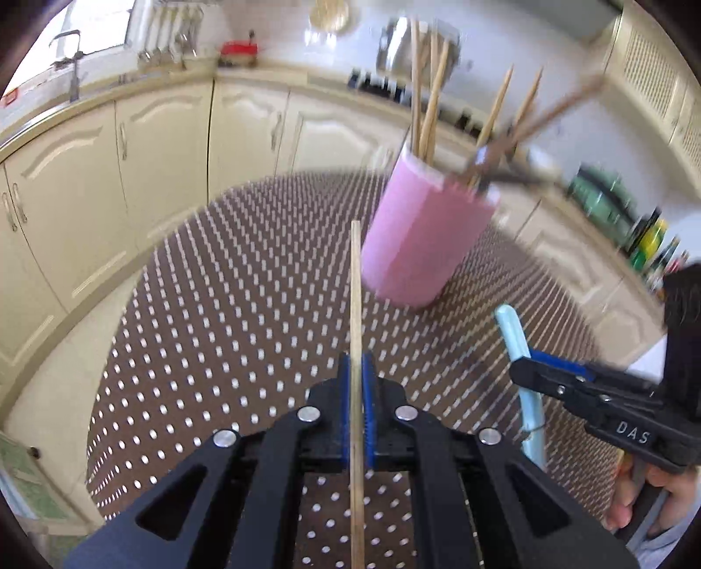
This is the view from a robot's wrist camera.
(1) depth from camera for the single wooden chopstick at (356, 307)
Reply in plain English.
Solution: Depth: 0.139 meters.
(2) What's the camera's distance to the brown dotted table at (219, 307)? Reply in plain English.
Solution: 0.165 meters.
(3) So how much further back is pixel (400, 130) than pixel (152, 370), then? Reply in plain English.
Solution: Looks like 0.479 meters.
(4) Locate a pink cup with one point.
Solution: (421, 245)
